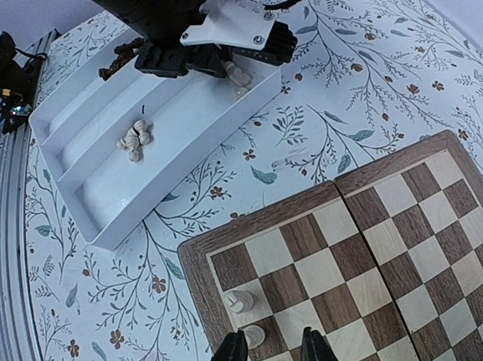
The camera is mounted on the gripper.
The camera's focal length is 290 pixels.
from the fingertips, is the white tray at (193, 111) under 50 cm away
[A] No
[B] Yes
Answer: B
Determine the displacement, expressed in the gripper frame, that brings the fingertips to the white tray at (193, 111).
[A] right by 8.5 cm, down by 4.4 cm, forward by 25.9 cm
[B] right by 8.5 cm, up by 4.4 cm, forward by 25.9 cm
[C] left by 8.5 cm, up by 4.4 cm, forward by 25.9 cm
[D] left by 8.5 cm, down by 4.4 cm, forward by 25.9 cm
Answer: C
